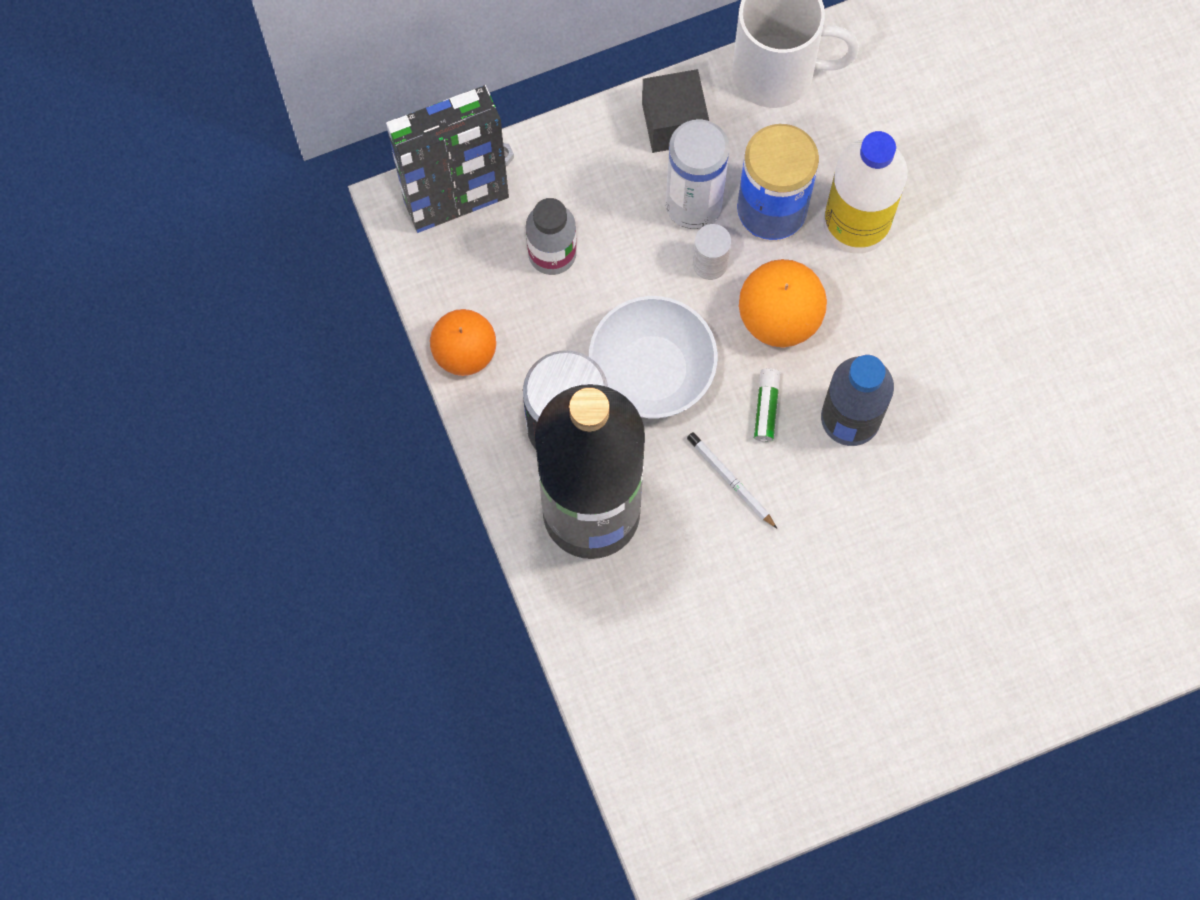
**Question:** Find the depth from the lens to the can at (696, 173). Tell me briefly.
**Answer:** 1.91 m.

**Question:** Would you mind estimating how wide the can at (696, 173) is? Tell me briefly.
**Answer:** About 0.05 m, judging by the image.

